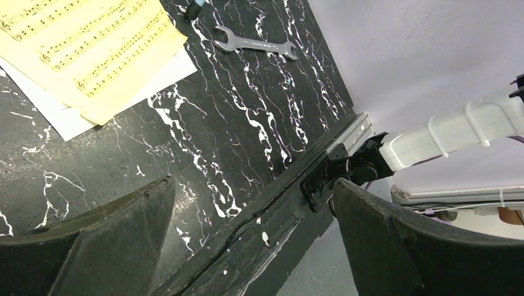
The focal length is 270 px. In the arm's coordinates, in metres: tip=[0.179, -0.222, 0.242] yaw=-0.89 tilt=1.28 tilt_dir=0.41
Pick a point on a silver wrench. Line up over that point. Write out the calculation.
Silver wrench: at (237, 42)
Spot straight below the gripper: (124, 208)
Gap right in the picture ≈ 0.145 m
Gap up in the picture ≈ 0.302 m
Picture right, in the arm's axes = (cos(yaw), sin(yaw)) = (cos(-0.89), sin(-0.89)) = (0.629, -0.777)
Picture up, in the arm's axes = (-sin(yaw), cos(yaw)) = (0.777, 0.629)
Move = gap right · picture right + gap up · picture up = 0.145 · (0.629, -0.777) + 0.302 · (0.777, 0.629) = (0.326, 0.077) m
Target = tip + move = (0.179, -0.222) + (0.326, 0.077) = (0.505, -0.145) m
Distance to move = √(0.326² + 0.077²) = 0.335 m
Lined up already (within 0.02 m)? 0.335 ≥ 0.02, so no
